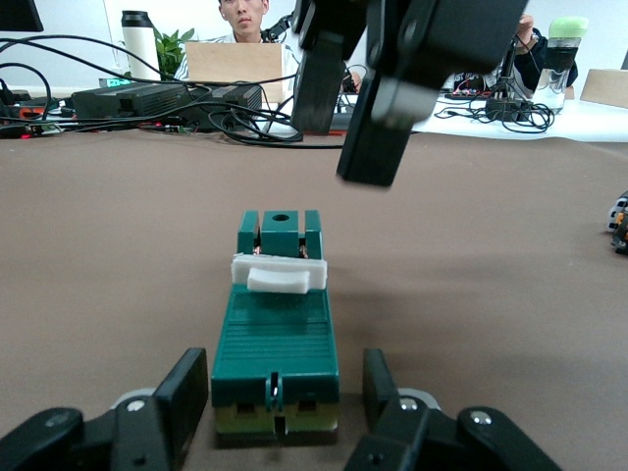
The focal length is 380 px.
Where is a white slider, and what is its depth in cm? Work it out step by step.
Position in the image: (277, 275)
Edges: (232, 271), (325, 278)
Apparent size = √((325 − 232)² + (278 − 271)²) = 93 px
Physical size ≈ 3.8 cm
Depth = focal length × physical size / apparent size = 380 × 3.8 / 93 = 15.5 cm
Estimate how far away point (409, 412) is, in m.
0.108
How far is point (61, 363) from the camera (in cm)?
16.8
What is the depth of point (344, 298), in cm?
21.7
